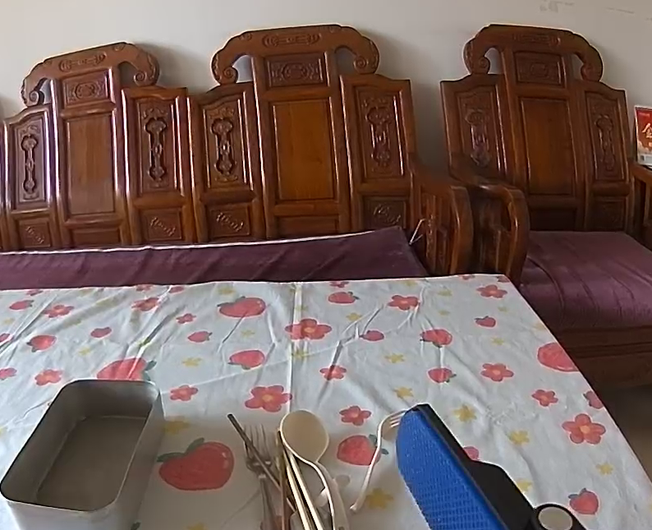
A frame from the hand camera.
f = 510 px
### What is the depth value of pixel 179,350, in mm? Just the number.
707

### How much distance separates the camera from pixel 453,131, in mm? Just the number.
1514

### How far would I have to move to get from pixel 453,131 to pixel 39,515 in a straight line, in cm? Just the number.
147.6

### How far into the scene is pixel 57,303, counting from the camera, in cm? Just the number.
85.4

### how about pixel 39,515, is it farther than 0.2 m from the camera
yes

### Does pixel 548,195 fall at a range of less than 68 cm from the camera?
no

